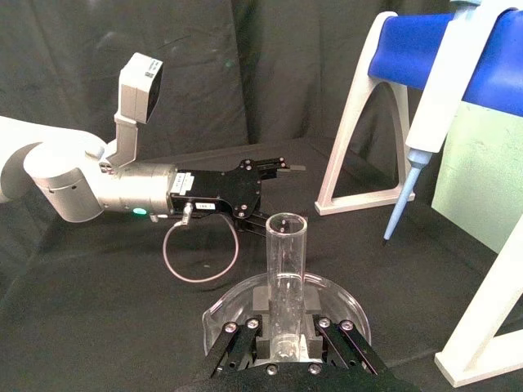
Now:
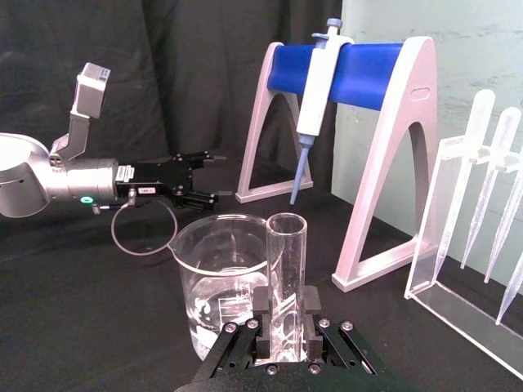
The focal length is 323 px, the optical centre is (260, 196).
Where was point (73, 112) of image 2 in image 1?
[117, 116]
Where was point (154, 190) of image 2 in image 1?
[213, 206]
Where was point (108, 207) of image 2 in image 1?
[166, 216]
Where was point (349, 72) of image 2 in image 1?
[507, 57]
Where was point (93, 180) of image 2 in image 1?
[146, 192]
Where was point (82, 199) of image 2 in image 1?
[134, 210]
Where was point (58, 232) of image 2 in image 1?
[123, 230]
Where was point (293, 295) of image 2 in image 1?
moved
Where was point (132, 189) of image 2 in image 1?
[189, 204]
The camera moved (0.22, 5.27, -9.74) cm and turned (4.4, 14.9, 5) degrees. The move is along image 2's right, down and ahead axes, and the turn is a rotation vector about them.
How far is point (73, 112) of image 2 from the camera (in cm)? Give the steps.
Match in image 1: (117, 116)
Lens distortion: small
With the camera's turn undone = (117, 116) rotated by (-4.4, -14.9, -5) degrees = (-3, 149)
Shift in x = -3 - 73 = -76 px
Pixels from centre = -3 - 260 = -263 px
Depth = (focal length * move right - pixels from centre * move ahead) / shift = (323 * 0.22 - (-263) * (-9.74)) / (-76) = (71.06 - 2561.62) / (-76) = -2490.56 / (-76) = 32.8 cm
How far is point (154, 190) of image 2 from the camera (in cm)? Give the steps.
Match in image 1: (213, 206)
Lens distortion: small
With the camera's turn undone = (213, 206) rotated by (-4.4, -14.9, -5) degrees = (124, 241)
Shift in y = 241 - 190 = 51 px
Pixels from centre = 241 - 196 = 45 px
Depth = (focal length * move down - pixels from centre * move ahead) / shift = (323 * 5.27 - 45 * (-9.74)) / 51 = (1702.21 - (-438.3)) / 51 = 2140.51 / 51 = 42.0 cm
